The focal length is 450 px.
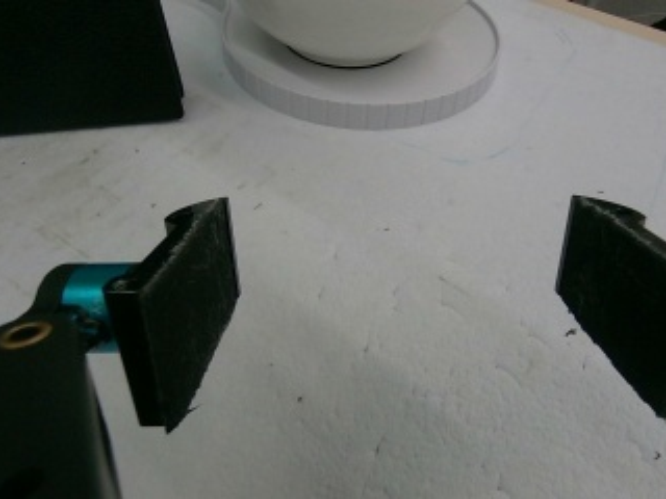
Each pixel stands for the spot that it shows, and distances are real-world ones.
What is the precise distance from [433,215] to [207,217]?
120 mm

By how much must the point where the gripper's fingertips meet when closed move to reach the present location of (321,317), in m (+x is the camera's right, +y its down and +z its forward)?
(-0.020, 0.018, 0.052)

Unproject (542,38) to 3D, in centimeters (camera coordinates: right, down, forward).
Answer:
(14.0, -14.1, 29.2)

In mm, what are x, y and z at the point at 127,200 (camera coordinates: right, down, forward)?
(-87, -21, 199)

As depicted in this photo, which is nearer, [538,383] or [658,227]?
[538,383]

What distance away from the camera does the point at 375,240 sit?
0.186m

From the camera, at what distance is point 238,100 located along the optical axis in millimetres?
244

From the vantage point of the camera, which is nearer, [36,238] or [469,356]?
[469,356]

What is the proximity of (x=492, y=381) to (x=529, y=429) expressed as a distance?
0.018m

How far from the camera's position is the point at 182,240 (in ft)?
0.286

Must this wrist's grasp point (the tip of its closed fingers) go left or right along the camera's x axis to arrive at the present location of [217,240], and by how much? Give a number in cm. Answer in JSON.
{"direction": "left", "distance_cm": 4.2}

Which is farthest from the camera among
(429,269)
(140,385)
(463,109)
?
(463,109)

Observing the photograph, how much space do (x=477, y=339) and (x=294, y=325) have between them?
6.5 centimetres

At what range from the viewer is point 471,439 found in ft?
0.450

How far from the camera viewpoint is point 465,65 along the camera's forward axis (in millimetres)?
247

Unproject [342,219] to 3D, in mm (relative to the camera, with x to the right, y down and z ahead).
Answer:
(4, -13, 193)

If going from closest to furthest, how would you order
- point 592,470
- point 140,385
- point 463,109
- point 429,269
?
point 140,385
point 592,470
point 429,269
point 463,109

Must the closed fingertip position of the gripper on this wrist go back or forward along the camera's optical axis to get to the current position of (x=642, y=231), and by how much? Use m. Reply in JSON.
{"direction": "back", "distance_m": 0.029}

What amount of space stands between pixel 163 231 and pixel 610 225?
0.160m

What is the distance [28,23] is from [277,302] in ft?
0.513

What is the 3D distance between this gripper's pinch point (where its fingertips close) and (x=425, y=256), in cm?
7.3

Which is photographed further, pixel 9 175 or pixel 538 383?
pixel 9 175

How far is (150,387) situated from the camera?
7.5 centimetres

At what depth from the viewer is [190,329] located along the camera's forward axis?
0.283 feet

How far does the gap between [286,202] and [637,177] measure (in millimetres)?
170

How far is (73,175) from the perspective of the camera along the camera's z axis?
0.208 metres

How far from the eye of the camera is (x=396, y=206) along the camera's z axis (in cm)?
19.8
